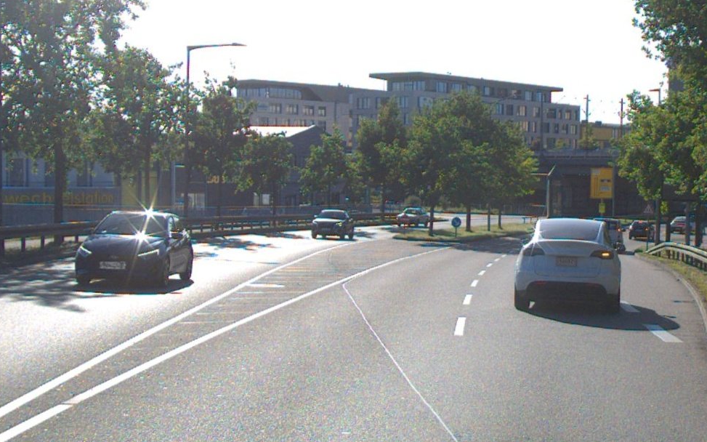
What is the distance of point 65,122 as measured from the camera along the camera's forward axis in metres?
35.8

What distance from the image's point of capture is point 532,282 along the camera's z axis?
1989 cm

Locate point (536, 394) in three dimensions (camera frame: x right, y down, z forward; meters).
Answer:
(1.67, 1.51, 10.63)

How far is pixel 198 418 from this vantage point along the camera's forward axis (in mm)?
9161

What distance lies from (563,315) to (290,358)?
818 centimetres

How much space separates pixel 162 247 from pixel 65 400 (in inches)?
581

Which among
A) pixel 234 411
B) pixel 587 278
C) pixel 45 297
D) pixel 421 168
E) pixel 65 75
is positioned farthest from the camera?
pixel 421 168

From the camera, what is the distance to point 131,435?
27.8 feet

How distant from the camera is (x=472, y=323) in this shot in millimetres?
18094

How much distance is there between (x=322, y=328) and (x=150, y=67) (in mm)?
22504

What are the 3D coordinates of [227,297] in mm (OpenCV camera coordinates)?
(-2339, 1369, 22315)

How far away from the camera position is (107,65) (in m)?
38.0

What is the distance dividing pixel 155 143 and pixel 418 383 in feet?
132

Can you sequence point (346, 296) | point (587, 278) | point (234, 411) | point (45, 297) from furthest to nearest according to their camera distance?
point (346, 296), point (45, 297), point (587, 278), point (234, 411)

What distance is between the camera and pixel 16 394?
10334 mm

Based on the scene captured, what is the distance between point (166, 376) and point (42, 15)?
26741mm

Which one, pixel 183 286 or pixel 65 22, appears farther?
pixel 65 22

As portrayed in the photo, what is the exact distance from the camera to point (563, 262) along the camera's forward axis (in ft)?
64.7

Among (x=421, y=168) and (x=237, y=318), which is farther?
(x=421, y=168)

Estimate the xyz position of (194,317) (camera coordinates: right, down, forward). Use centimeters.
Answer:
(-241, 140, 1830)

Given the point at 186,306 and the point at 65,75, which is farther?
the point at 65,75

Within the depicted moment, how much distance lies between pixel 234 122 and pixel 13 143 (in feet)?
93.7

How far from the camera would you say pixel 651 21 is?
2431 cm
